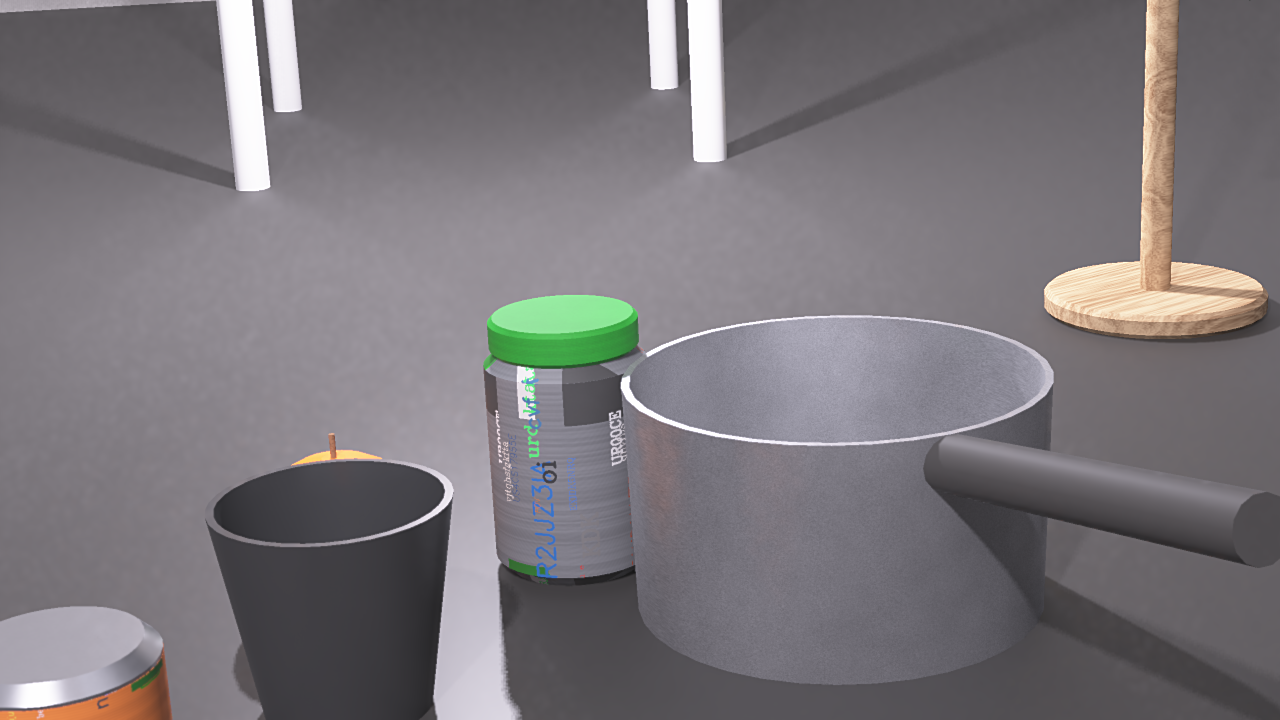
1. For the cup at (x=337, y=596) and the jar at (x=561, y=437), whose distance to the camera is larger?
the jar
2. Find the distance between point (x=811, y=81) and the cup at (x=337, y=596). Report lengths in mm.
about 1435 millimetres
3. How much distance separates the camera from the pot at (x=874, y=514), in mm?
about 736 millimetres
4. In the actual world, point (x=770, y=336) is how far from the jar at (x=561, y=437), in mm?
about 112 millimetres
